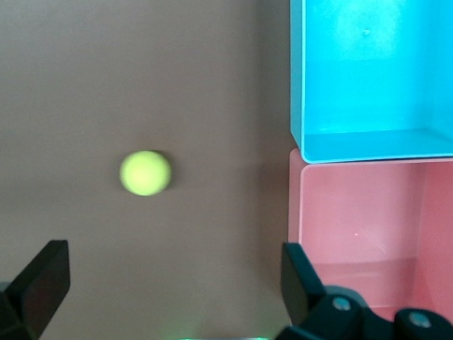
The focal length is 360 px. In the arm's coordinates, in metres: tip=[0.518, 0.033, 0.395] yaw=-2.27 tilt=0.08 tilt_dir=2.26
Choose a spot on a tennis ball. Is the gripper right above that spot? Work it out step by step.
Tennis ball: pixel (145, 171)
Where the gripper would land: (196, 107)
Error right in the picture ≈ -0.075 m
Error up in the picture ≈ -0.088 m
Picture right, in the arm's axes = (cos(yaw), sin(yaw)) = (cos(-2.27), sin(-2.27)) = (-0.644, -0.765)
Picture up, in the arm's axes = (-sin(yaw), cos(yaw)) = (0.765, -0.644)
Move = error right × picture right + error up × picture up = -0.075 × (-0.644, -0.765) + (-0.088) × (0.765, -0.644) = (-0.019, 0.114) m
Target = tip + move = (0.518, 0.033) + (-0.019, 0.114) = (0.499, 0.147) m
Distance to move = √((-0.019)² + 0.114²) = 0.116 m
Lined up (within 0.02 m)? 0.116 ≥ 0.02, so no
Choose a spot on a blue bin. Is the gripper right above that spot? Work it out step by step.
Blue bin: pixel (302, 32)
Where the gripper would land: (196, 107)
Error right in the picture ≈ 0.131 m
Error up in the picture ≈ 0.106 m
Picture right, in the arm's axes = (cos(yaw), sin(yaw)) = (cos(-2.27), sin(-2.27)) = (-0.644, -0.765)
Picture up, in the arm's axes = (-sin(yaw), cos(yaw)) = (0.765, -0.644)
Move = error right × picture right + error up × picture up = 0.131 × (-0.644, -0.765) + 0.106 × (0.765, -0.644) = (-0.003, -0.168) m
Target = tip + move = (0.518, 0.033) + (-0.003, -0.168) = (0.515, -0.135) m
Distance to move = √((-0.003)² + (-0.168)²) = 0.168 m
Lined up (within 0.02 m)? 0.168 ≥ 0.02, so no
